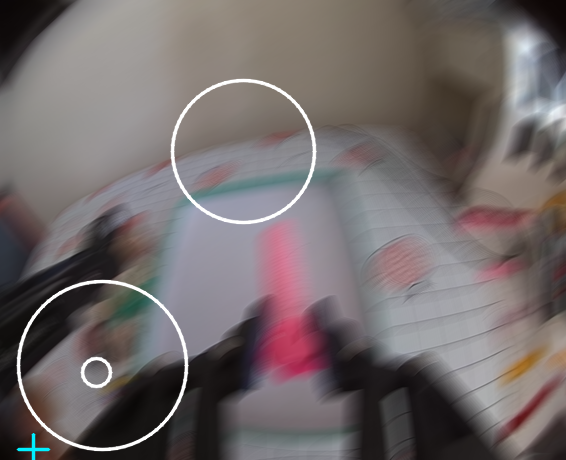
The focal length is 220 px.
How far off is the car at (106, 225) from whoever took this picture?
I'd say 10.6cm.
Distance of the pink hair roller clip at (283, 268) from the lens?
The depth is 13.5cm.
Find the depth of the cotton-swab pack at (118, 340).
Looks like 17.3cm.
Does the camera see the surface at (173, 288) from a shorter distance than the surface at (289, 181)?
Yes
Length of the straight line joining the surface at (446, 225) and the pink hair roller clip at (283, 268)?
It's about 23.8cm.
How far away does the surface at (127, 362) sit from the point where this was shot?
The camera is 15.9cm from the surface at (127, 362).
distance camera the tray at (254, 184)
The depth is 28.5cm.
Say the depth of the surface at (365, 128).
It's about 42.8cm away.
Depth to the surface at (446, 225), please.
23.1cm, roughly.
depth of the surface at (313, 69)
I'd say 33.0cm.
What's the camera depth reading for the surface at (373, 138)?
I'd say 36.7cm.
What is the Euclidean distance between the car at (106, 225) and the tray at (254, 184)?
approx 20.7cm
